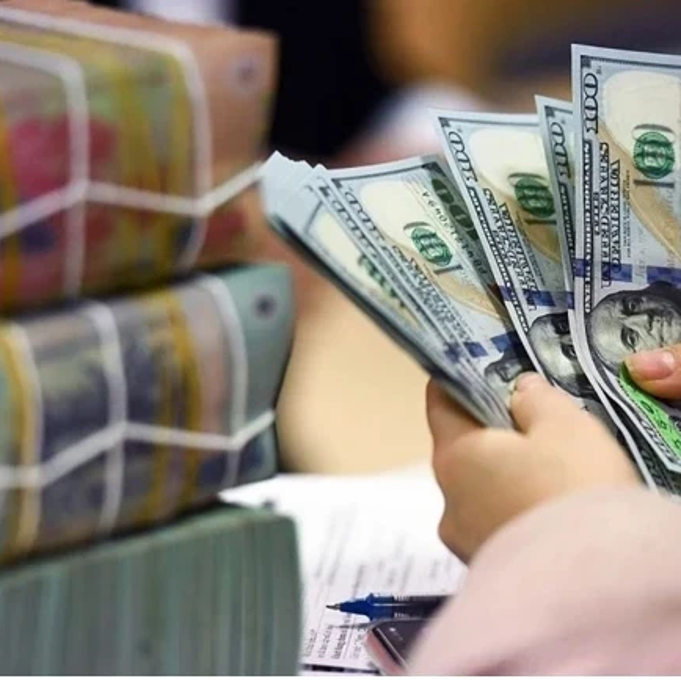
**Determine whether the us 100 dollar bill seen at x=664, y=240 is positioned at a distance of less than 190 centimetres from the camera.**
yes

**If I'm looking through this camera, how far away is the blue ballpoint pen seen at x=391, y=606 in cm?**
It's 77.4 centimetres away.

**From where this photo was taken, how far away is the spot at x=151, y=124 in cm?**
About 62.4 centimetres.

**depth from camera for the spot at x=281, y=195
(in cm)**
69.5 centimetres from the camera.

